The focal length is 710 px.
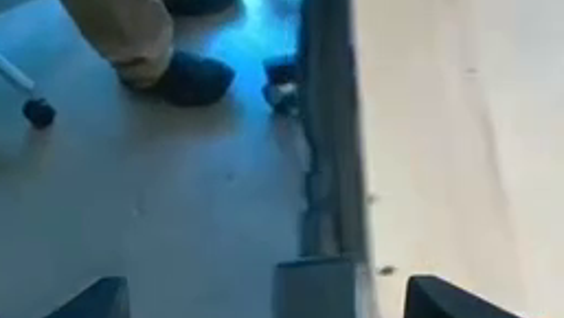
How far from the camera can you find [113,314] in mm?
87

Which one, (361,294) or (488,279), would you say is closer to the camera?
(361,294)

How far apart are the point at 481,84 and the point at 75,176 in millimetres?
1245

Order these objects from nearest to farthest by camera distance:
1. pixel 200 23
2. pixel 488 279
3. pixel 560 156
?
pixel 488 279
pixel 560 156
pixel 200 23

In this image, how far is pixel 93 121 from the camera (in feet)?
5.06

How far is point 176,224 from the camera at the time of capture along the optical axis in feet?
4.33

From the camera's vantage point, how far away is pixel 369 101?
1.046 feet

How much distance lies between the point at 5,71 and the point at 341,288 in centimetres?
156.9

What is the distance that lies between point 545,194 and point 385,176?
59mm

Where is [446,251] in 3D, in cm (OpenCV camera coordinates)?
(5.9, 3.4, 26.5)

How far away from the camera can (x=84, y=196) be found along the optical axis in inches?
55.47

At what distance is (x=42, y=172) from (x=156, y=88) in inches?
11.86

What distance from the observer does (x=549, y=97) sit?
30.3 cm

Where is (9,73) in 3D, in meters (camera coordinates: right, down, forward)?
(-0.634, -0.200, 1.602)

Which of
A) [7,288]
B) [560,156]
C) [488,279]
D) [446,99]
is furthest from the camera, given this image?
[7,288]

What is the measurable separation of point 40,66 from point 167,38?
1.396ft

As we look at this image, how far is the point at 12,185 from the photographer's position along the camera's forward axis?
1464mm

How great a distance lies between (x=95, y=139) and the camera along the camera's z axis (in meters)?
1.51

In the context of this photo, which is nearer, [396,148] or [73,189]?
[396,148]

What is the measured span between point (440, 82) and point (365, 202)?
0.234 feet

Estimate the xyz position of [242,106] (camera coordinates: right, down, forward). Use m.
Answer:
(-0.086, -0.110, 1.492)

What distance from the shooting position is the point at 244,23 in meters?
1.67

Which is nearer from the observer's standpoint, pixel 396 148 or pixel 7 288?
pixel 396 148
